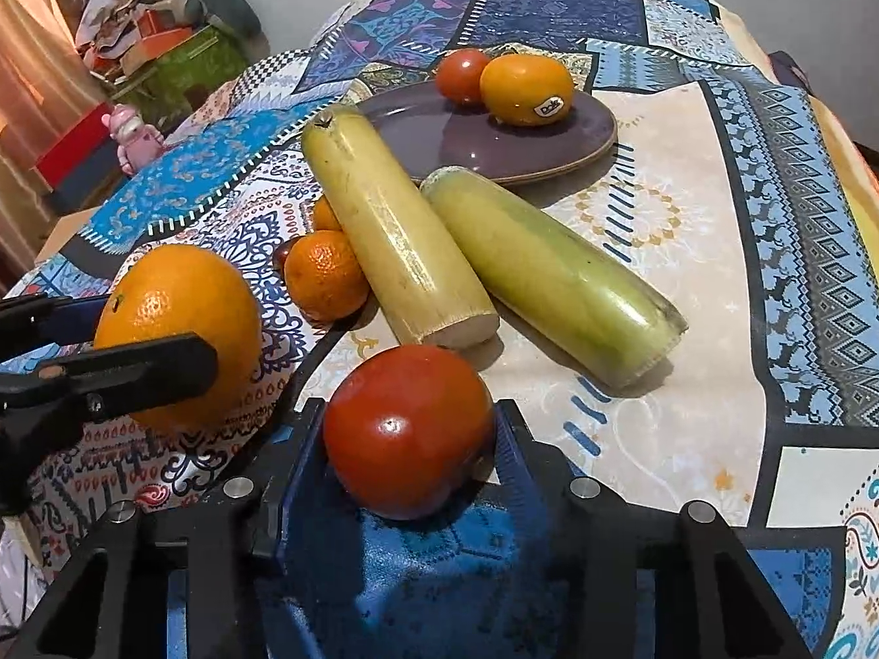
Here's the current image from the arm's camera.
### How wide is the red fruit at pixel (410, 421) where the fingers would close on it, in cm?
4.6 centimetres

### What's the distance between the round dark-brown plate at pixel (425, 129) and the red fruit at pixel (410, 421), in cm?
23.6 centimetres

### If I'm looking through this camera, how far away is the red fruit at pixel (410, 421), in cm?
9.2 centimetres

